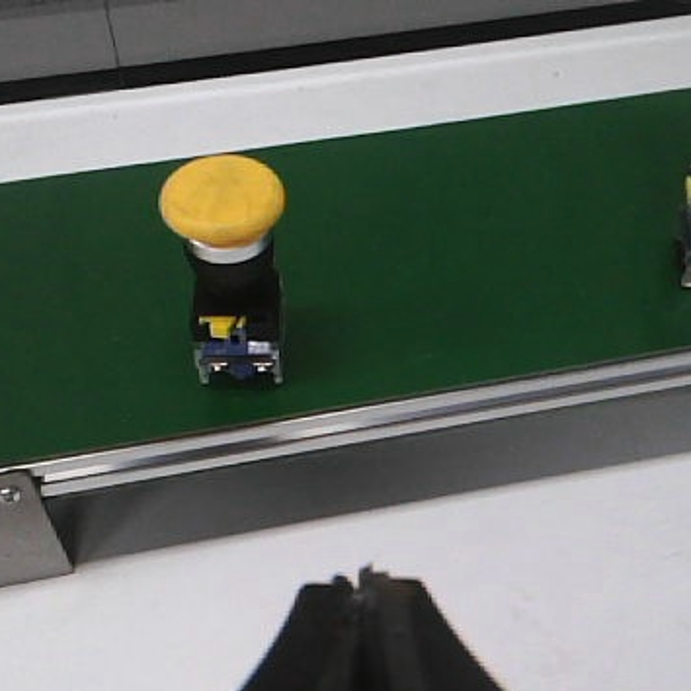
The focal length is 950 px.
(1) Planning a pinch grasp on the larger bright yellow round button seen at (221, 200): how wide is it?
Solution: around 0.038 m
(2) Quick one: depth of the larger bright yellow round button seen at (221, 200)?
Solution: around 0.293 m
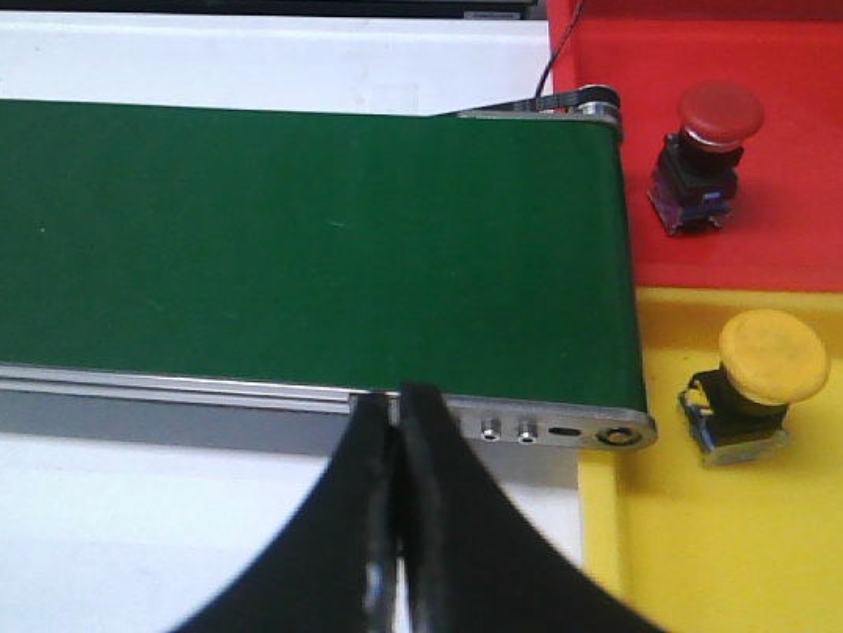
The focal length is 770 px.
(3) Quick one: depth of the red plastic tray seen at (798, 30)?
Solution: around 0.503 m
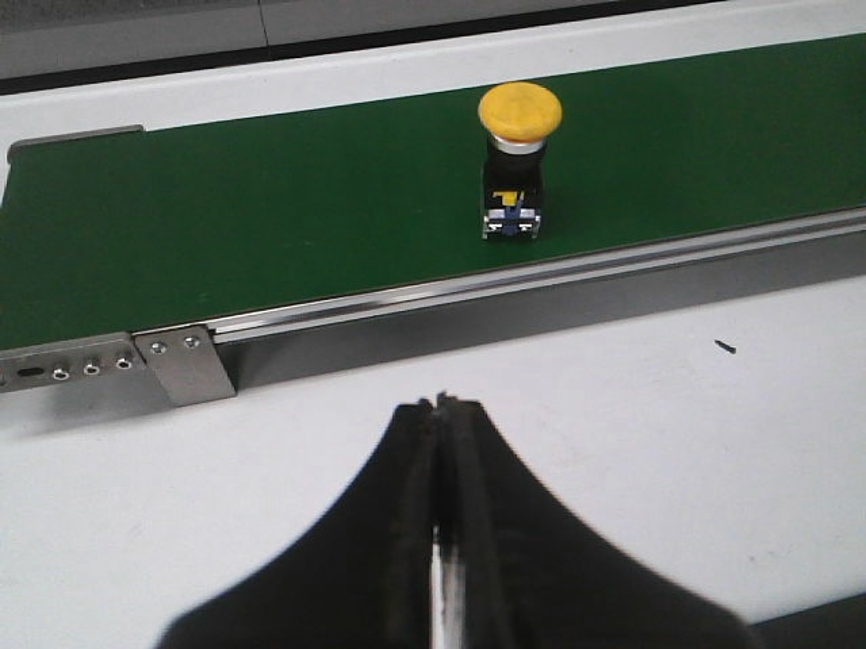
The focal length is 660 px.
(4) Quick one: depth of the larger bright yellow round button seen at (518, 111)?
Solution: around 0.309 m
